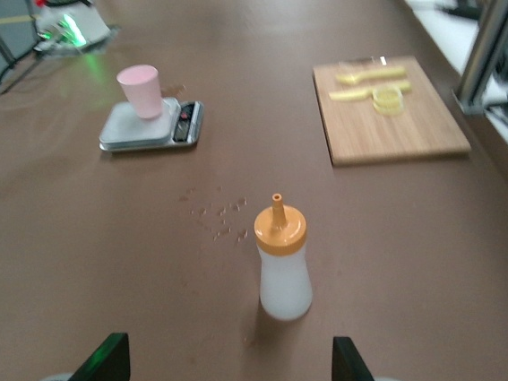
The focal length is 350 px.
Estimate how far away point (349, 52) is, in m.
0.886
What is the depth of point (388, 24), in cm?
96.9
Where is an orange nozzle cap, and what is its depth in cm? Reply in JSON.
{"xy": [281, 224], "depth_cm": 34.4}
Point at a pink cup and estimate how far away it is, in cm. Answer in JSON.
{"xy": [138, 80], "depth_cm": 65.7}
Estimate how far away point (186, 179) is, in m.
0.643
